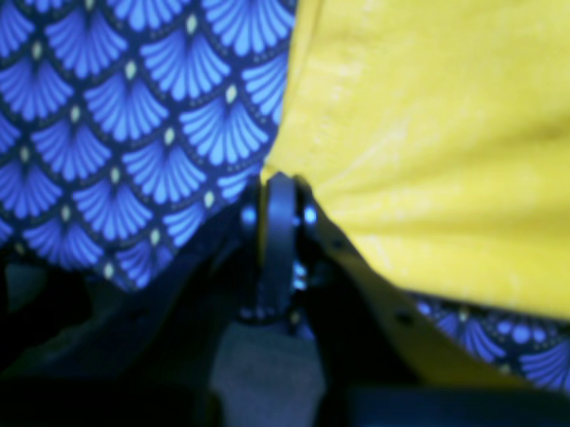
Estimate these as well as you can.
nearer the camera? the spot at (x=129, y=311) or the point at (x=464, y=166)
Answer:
the spot at (x=129, y=311)
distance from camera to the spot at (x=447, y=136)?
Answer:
around 4.3 inches
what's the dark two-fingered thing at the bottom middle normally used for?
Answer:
gripping and picking things up
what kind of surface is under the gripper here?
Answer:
a patterned fabric cover
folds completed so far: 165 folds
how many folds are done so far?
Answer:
165 folds
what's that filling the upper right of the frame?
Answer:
It's a piece of plain yellow fabric, maybe a garment.
